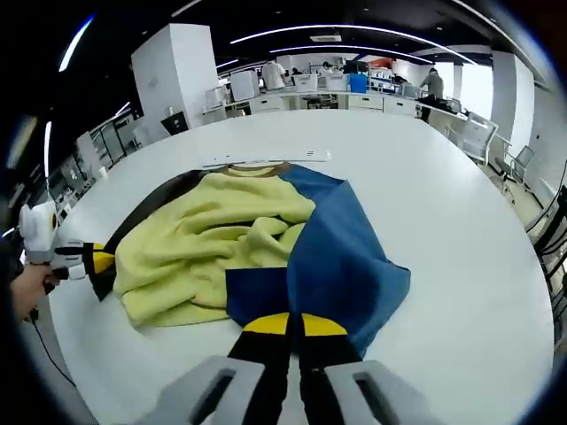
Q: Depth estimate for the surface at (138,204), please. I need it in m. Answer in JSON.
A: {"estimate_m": 0.325}
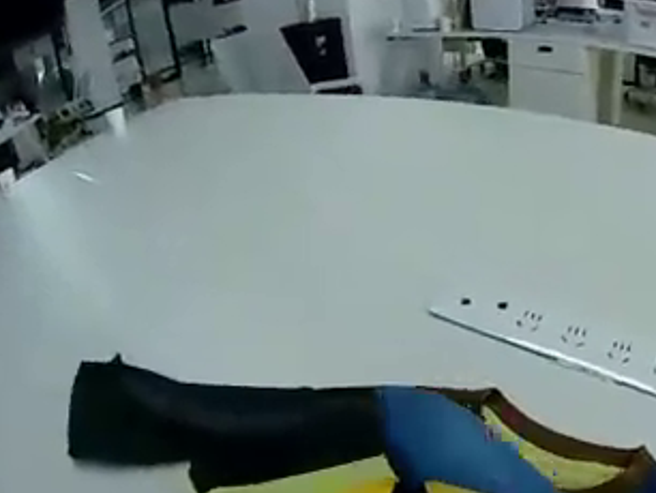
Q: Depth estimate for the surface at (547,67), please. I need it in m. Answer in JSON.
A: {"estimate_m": 1.791}
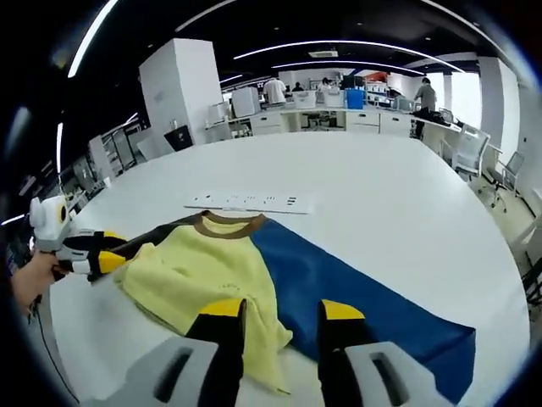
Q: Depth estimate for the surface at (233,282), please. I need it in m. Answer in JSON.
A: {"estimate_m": 0.195}
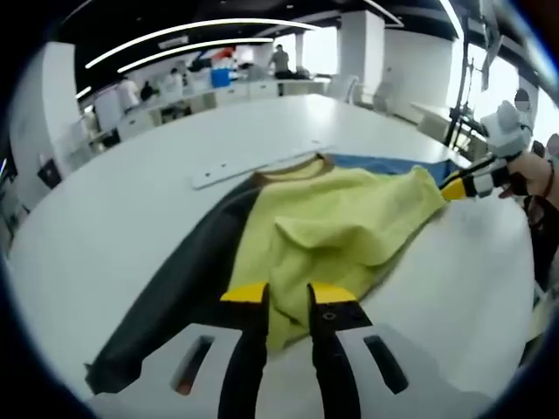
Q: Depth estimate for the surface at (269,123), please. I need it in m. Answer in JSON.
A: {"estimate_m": 0.486}
